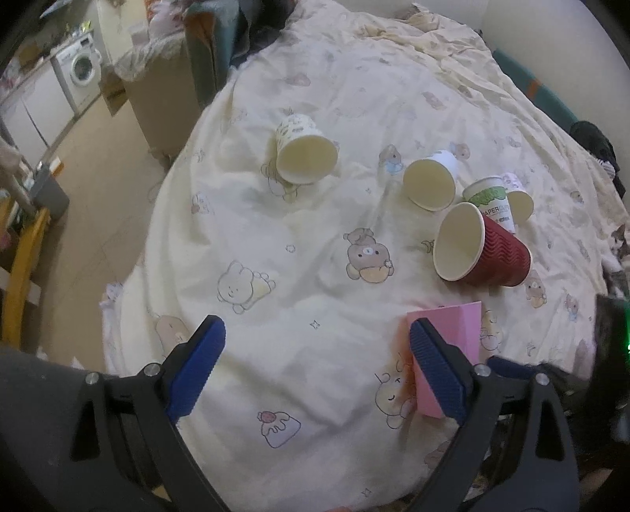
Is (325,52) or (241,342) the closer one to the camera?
(241,342)

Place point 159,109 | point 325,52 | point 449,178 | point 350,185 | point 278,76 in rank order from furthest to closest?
point 159,109, point 325,52, point 278,76, point 350,185, point 449,178

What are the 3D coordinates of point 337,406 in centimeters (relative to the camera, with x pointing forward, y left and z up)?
(15.6, -1.6, -11.6)

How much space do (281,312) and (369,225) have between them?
14.0cm

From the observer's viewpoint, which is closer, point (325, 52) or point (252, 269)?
point (252, 269)

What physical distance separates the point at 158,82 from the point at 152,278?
696mm

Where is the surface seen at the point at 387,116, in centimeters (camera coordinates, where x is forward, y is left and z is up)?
(37.7, -12.8, 24.7)

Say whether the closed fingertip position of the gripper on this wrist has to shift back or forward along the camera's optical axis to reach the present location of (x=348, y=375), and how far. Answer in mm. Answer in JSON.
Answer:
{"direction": "forward", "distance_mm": 41}

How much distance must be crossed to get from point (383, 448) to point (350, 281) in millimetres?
164

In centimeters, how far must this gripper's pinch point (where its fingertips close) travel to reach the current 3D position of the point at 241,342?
7.3

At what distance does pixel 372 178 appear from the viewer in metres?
0.31

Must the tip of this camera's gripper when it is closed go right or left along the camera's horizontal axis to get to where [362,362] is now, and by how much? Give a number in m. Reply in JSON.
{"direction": "right", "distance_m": 0.037}

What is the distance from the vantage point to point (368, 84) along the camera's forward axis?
42.6 centimetres

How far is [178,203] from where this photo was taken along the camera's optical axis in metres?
0.22

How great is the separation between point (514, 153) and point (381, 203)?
0.45 meters

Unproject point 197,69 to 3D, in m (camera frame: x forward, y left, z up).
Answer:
(0.357, 0.252, 0.389)

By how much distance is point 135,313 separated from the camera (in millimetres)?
174

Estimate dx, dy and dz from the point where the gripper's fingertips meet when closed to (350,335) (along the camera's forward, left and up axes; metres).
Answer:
(0.068, -0.029, -0.036)

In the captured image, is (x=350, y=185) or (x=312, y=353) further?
(x=350, y=185)

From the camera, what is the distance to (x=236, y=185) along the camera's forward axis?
9.74 inches

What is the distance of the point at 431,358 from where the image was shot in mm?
91

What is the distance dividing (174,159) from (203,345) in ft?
3.42

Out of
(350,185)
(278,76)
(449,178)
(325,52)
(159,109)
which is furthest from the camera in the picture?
(159,109)

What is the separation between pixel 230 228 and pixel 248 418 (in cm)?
16.6

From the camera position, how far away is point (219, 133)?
259 mm

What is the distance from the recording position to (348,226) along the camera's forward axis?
0.878 feet

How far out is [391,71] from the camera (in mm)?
488
